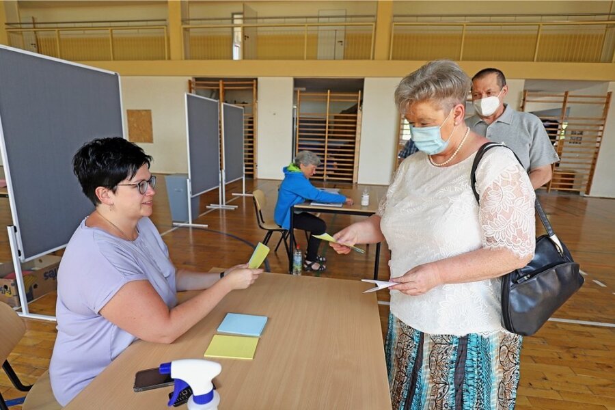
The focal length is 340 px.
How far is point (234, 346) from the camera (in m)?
1.00
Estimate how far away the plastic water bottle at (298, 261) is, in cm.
315.9
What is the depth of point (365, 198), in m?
3.53
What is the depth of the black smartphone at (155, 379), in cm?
68.7
